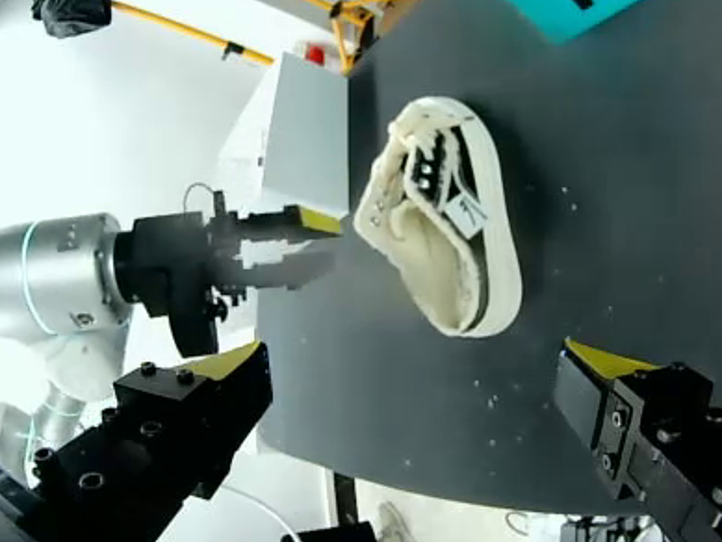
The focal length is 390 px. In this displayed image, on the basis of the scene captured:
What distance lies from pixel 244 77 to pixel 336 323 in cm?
188.6

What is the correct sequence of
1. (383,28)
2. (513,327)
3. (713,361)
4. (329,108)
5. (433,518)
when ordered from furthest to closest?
(383,28), (433,518), (329,108), (513,327), (713,361)

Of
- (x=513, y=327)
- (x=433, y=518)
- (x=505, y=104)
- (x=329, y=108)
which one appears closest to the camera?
(x=513, y=327)

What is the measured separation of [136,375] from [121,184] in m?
1.79

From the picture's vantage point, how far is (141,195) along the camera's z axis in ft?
5.07

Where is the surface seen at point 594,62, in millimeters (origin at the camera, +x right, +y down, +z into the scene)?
(199, -176, 258)

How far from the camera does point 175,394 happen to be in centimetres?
7.7

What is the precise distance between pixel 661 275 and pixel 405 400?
0.29 meters

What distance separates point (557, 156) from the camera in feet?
0.95

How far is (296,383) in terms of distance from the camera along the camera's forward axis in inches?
25.92

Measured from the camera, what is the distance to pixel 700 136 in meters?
0.18

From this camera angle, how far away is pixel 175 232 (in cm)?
29.2

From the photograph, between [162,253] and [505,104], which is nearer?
[162,253]

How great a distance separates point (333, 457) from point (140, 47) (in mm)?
2117

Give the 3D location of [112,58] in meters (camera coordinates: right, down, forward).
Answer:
(-1.346, -1.009, 1.514)

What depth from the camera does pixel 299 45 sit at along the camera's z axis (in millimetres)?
2139

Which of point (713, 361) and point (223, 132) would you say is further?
point (223, 132)

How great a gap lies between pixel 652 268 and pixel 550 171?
4.92 inches

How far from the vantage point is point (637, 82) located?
0.737 ft

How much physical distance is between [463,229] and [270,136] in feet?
1.16

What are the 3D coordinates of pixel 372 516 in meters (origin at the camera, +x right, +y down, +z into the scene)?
(0.008, 1.140, 1.554)

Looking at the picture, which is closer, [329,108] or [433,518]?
[329,108]

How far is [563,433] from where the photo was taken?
25.6 centimetres
